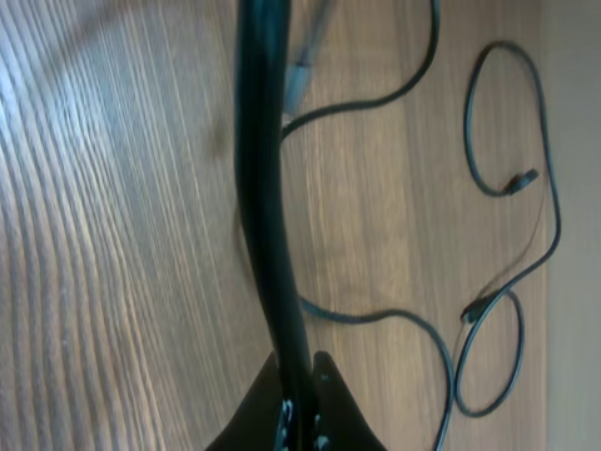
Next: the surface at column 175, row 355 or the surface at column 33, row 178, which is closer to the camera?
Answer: the surface at column 33, row 178
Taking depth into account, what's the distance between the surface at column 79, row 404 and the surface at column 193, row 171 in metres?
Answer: approximately 0.129 metres
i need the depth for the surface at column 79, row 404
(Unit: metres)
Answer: approximately 0.195 metres
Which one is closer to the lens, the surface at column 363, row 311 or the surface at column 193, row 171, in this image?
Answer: the surface at column 193, row 171
